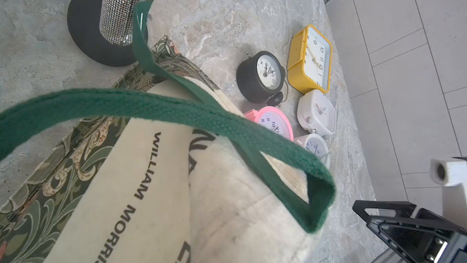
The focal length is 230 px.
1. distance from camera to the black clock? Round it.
Depth: 45cm.
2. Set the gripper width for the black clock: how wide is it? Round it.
Maybe 10cm.
